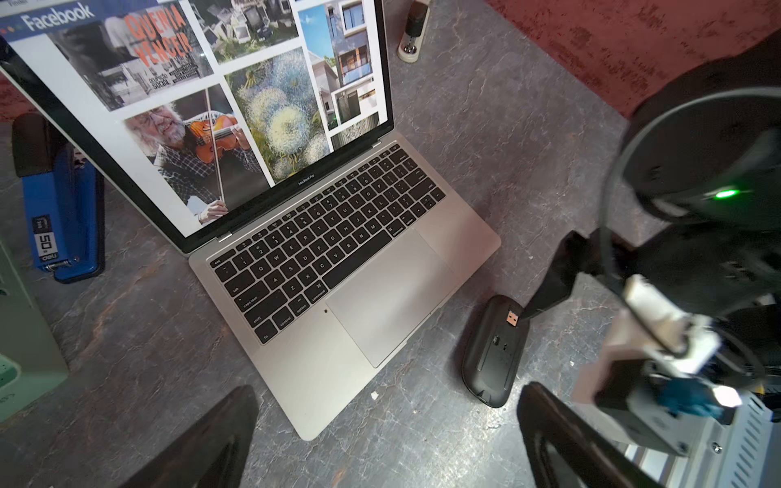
**Question:** what's the side-to-side gap from the fingers to the laptop
Answer in cm.
**Answer:** Left by 0.8 centimeters.

**Question:** teleop check: sideways distance from claw to the wireless mouse receiver (cm)?
**Answer:** Right by 14.0 centimeters.

**Question:** Would the gripper still be short of the blue stapler after advancing 40 centimeters in the direction it points?
**Answer:** Nope.

**Question:** The black mouse: still ahead of the fingertips after they advance 30 centimeters in the direction they face?
**Answer:** Nope.

**Question:** How far is the wireless mouse receiver from where the picture was taken (cm)?
**Answer:** ~30.8 centimeters.

**Question:** What's the left-right separation from the fingertips to the blue stapler (cm)?
**Answer:** Left by 30.4 centimeters.

**Question:** Project the fingertip-to-laptop vector onto the approach axis: how long is it (cm)?
**Answer:** ~19.0 centimeters.

